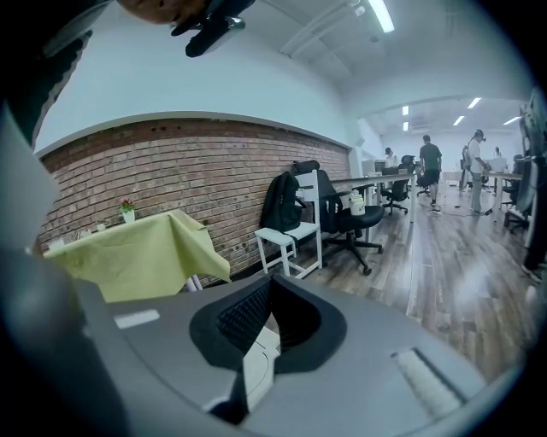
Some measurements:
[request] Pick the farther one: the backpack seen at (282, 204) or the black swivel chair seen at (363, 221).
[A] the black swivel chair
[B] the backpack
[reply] B
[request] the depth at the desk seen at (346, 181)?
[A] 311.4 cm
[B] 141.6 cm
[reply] B
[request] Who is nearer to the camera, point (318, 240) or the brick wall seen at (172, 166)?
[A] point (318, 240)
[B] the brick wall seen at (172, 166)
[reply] B
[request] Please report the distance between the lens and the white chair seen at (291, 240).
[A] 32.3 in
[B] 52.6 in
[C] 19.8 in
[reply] A
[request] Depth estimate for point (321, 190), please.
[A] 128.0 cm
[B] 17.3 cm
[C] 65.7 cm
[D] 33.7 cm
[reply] A
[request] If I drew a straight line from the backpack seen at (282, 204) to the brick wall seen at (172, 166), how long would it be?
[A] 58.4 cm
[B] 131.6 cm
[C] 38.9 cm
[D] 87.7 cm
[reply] D
